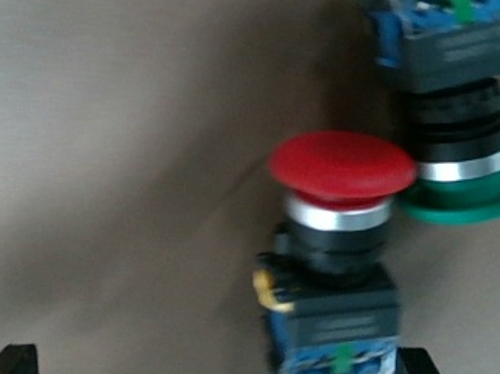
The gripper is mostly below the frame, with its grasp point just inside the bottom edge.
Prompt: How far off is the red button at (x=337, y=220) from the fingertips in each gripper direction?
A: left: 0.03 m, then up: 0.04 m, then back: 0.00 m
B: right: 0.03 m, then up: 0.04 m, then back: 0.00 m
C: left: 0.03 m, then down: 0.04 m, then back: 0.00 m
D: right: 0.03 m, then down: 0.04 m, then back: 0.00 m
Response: B

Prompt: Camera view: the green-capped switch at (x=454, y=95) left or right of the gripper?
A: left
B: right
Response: B

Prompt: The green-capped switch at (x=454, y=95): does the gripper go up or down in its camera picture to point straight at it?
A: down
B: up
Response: B

